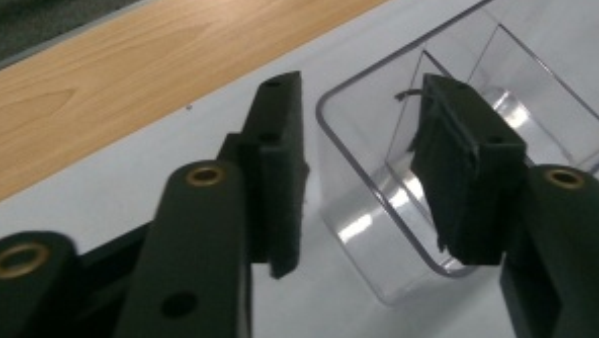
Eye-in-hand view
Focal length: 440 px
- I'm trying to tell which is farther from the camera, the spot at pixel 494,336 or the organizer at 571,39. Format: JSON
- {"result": "organizer at 571,39"}
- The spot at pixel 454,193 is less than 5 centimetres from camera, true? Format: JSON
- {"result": false}
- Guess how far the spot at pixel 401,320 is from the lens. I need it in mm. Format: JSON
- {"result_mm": 197}
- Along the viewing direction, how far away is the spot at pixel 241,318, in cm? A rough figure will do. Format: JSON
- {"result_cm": 6}
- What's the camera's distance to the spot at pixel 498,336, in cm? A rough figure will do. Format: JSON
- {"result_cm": 19}
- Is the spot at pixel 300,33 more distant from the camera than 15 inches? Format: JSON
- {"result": false}
